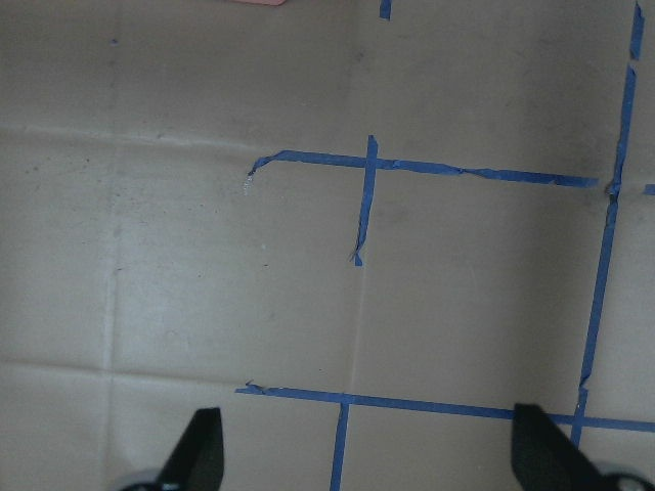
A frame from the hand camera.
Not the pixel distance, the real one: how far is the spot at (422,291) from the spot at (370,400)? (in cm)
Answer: 12.4 centimeters.
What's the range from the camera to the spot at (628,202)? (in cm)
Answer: 46.0 centimeters.
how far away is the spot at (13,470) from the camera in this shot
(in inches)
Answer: 19.8 inches.
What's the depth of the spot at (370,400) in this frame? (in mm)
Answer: 487 millimeters.
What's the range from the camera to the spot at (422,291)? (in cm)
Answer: 47.4 centimeters.
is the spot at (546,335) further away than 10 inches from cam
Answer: Yes.
